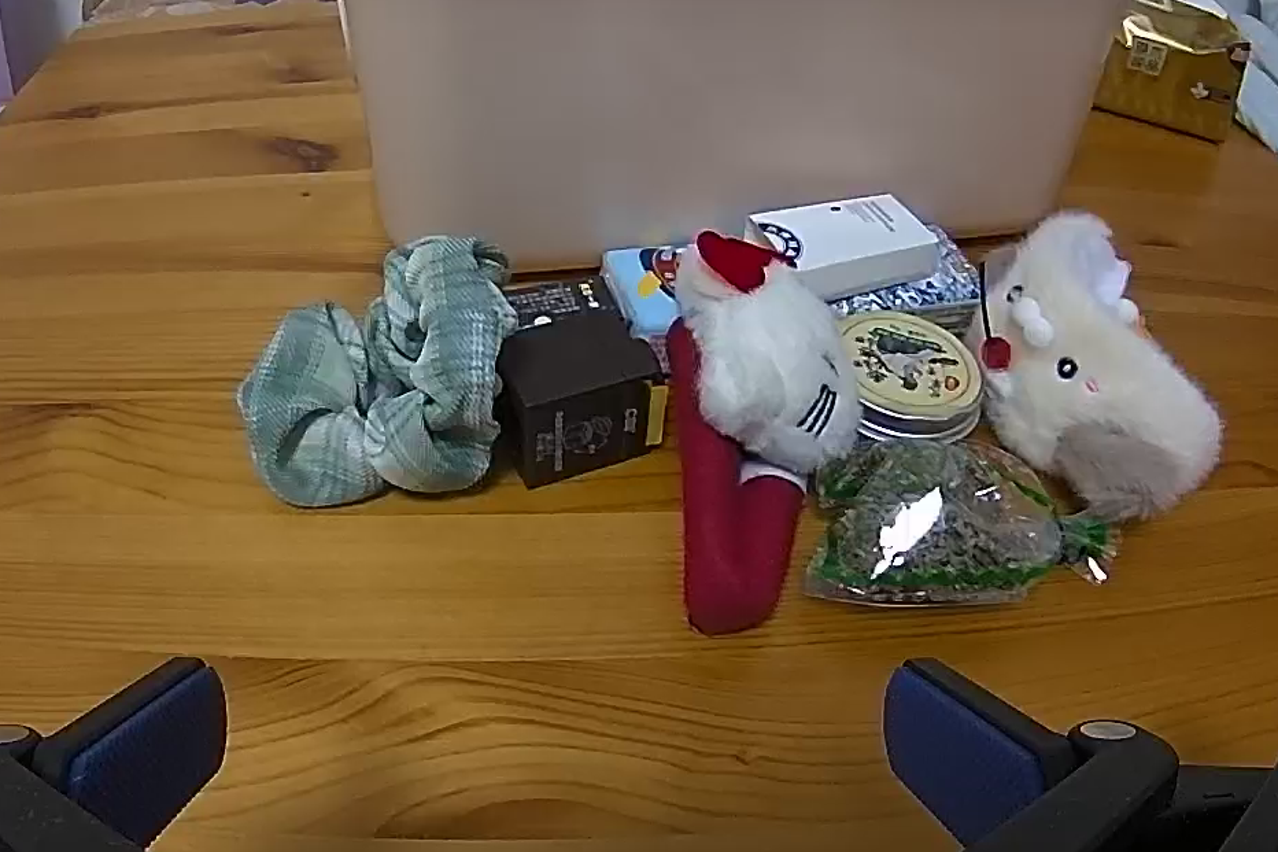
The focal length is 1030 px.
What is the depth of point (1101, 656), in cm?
24.2
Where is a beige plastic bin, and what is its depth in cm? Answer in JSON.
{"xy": [727, 62], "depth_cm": 29.7}
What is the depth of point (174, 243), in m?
0.384
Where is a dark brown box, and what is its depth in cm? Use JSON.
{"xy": [583, 412], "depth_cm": 27.8}
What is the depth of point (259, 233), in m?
0.387
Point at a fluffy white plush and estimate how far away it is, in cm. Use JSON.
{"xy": [1097, 364], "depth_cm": 27.1}
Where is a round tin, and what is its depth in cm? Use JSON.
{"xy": [912, 377], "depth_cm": 29.4}
